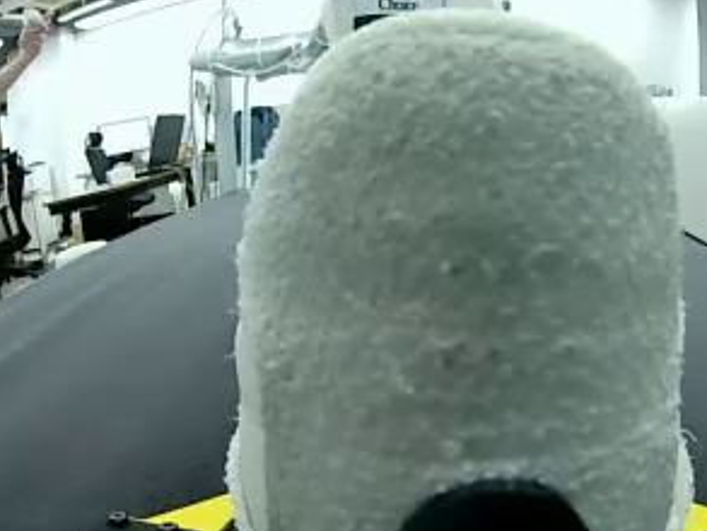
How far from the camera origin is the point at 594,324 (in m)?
0.061

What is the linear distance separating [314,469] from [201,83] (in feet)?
7.122

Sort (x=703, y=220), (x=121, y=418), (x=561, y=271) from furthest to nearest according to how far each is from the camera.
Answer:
(x=703, y=220)
(x=121, y=418)
(x=561, y=271)

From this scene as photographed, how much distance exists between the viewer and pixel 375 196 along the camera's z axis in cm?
6.5

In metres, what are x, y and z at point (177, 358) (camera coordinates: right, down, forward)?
(-0.094, 0.046, 0.254)

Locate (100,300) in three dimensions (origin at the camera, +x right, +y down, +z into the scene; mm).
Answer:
(-205, 23, 371)

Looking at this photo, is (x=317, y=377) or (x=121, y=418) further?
(x=121, y=418)

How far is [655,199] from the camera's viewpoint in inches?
2.47

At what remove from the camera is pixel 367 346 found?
65 mm

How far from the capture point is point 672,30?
3.784 metres

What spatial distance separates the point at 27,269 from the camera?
384.8 centimetres

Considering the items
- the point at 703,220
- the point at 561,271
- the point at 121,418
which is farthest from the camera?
the point at 703,220

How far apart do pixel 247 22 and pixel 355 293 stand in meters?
2.063

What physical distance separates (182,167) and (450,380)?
235.0 centimetres

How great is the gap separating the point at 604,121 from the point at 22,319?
41.8 centimetres

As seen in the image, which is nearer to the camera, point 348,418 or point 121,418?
point 348,418

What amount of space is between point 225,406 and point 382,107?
170 millimetres

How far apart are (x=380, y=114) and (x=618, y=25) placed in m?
5.045

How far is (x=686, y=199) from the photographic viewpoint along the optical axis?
42.5 cm

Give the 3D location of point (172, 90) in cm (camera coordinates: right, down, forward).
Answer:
(-194.6, -182.7, 487.8)

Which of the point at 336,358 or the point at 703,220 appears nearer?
the point at 336,358

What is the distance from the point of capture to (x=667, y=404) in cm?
6.3

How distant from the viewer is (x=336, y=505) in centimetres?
6.5
